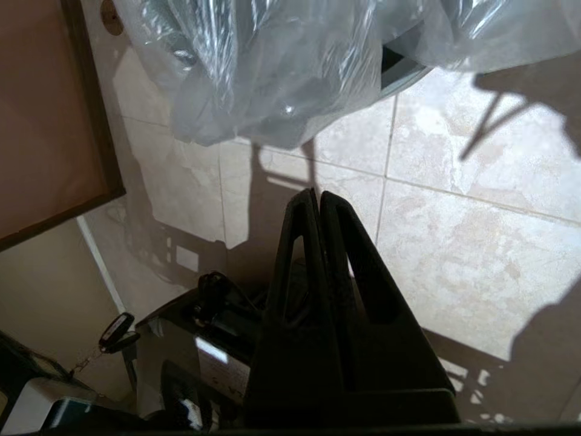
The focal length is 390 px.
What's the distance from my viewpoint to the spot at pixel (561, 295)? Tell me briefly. Depth: 48.1 cm.
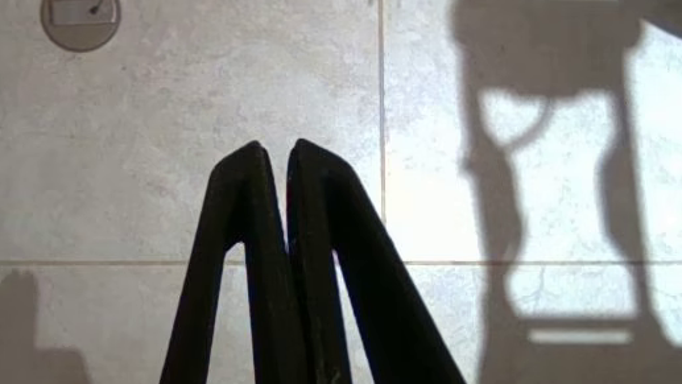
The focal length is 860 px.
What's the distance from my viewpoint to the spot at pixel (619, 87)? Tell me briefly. Depth: 67.4 cm.
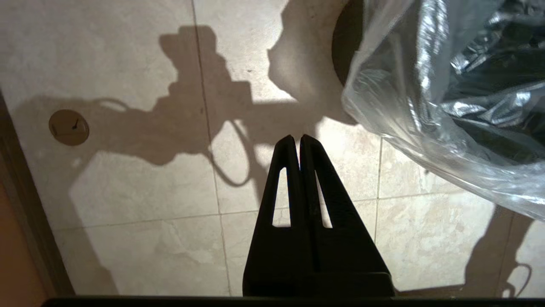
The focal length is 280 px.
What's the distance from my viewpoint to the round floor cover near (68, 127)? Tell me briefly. Depth: 44.5 cm.
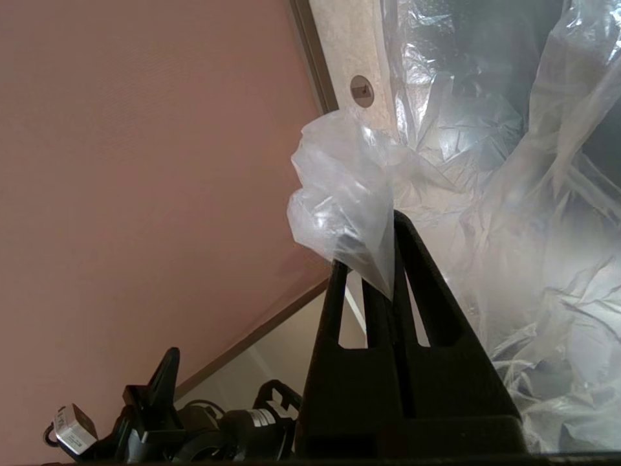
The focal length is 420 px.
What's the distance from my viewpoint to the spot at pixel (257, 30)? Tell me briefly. Depth: 71.3 cm.
